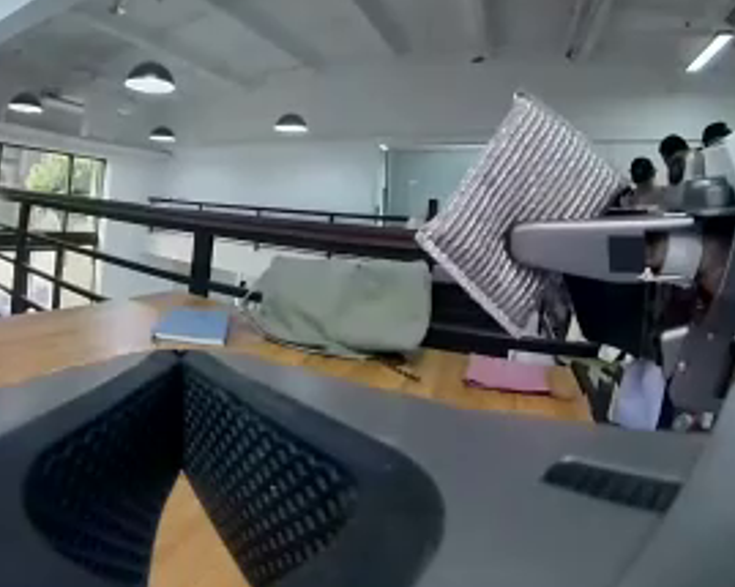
Estimate the distance from the camera to the scrubber at 523,203. Give it in m.

The scrubber at 523,203 sits about 0.27 meters away.

Given the spot at pixel 331,135 and the spot at pixel 217,12, return the one closer to the camera.

the spot at pixel 217,12

Camera distance of the spot at pixel 375,181? Give it in m.

Somewhere near 5.73 meters.

The spot at pixel 296,203 from the scrubber at 523,203, distance? Give it in m.

I'd say 5.80 meters.

How far back from the lens is the spot at pixel 296,203? Give it in m.

The depth is 5.84 meters.

depth from camera for the spot at pixel 260,94
Give it in m.

Estimated at 5.84 meters.

If you measured straight from the spot at pixel 452,173 to the spot at pixel 260,126 with a ruler, what would you get? Give it in m.

Close to 2.91 meters.

